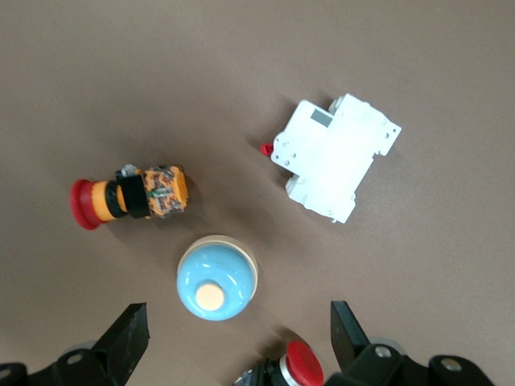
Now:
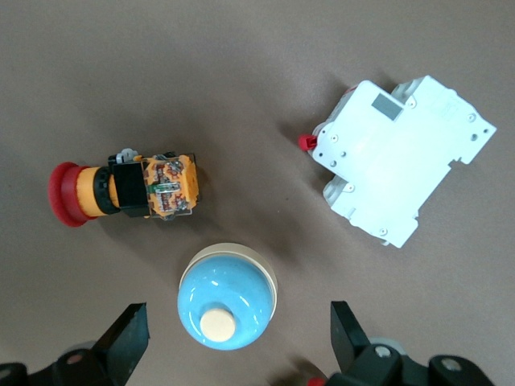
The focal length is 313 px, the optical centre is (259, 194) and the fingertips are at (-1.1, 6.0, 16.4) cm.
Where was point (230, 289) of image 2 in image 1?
[218, 268]
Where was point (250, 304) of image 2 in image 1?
[235, 280]
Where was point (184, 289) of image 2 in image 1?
[181, 273]
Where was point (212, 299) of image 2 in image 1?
[204, 277]
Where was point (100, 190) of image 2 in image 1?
[111, 198]
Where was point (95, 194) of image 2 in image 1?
[106, 202]
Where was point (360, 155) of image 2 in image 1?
[306, 155]
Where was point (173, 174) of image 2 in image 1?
[167, 181]
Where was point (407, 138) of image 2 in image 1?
[339, 140]
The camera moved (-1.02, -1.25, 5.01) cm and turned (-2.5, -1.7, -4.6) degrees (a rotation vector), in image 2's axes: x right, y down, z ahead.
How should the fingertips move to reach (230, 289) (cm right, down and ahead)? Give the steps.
In image 1: (218, 268)
Lens distortion: small
Corrected for the turn = (218, 268) rotated by (2.5, 1.7, 4.6) degrees = (223, 250)
Shift in y = 250 − 289 = -39 px
Pixels from centre = 250 − 194 = 56 px
Depth = (focal length × move down − pixels from centre × move ahead) ÷ shift = (313 × (-1.25) − 56 × 5.01) ÷ (-39) = (-391.25 − 280.56) ÷ (-39) = -671.81 ÷ (-39) = 17.2 cm
Right of the camera = (x − centre x) × depth ÷ focal length = (230 − 259) × 17.2 ÷ 313 = -1.6 cm
Down from the camera = (y − centre y) × depth ÷ focal length = (289 − 194) × 17.2 ÷ 313 = 5.2 cm
Offset = (right, down, depth) − fingertips = (-1.6, 5.2, 17.2) − (-1.1, 6.0, 16.4) = (-0.5, -0.8, 0.8) cm
Between the fingers? maybe
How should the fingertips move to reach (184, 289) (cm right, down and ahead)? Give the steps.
In image 1: (181, 273)
Lens distortion: small
Corrected for the turn = (181, 273) rotated by (2.5, 1.7, 4.6) degrees = (186, 252)
Shift in y = 252 − 289 = -37 px
Pixels from centre = 252 − 194 = 58 px
Depth = (focal length × move down − pixels from centre × move ahead) ÷ shift = (313 × (-1.25) − 58 × 5.01) ÷ (-37) = (-391.25 − 290.58) ÷ (-37) = -681.83 ÷ (-37) = 18.4 cm
Right of the camera = (x − centre x) × depth ÷ focal length = (184 − 259) × 18.4 ÷ 313 = -4.4 cm
Down from the camera = (y − centre y) × depth ÷ focal length = (289 − 194) × 18.4 ÷ 313 = 5.6 cm
Offset = (right, down, depth) − fingertips = (-4.4, 5.6, 18.4) − (-1.1, 6.0, 16.4) = (-3.3, -0.4, 2.0) cm
Between the fingers? no
